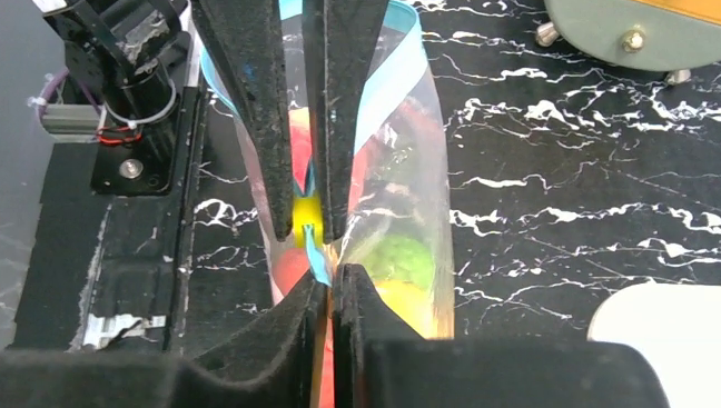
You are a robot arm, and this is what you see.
Looking at this photo, is point column 489, row 80 farther from the camera than point column 303, row 378? True or false?
true
So how far away from us is point column 52, row 155 in this picture? Don't use digits.
four hundred forty-three millimetres
Could you estimate how much farther point column 703, row 183 is from the camera than point column 316, row 105? Don't use digits.
three hundred seventy-seven millimetres
